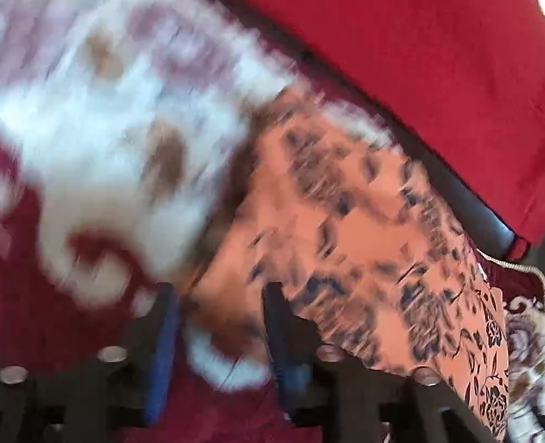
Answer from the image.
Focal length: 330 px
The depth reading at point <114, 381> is 6.8 centimeters.
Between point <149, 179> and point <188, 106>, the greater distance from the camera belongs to point <188, 106>.
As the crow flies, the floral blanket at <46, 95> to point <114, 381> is 19.2 centimeters.
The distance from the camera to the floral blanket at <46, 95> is 16.6 centimeters.
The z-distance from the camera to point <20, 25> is 16.6 centimeters.
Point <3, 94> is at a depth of 14.3 centimeters.
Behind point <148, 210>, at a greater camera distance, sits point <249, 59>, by 16.0 centimeters.
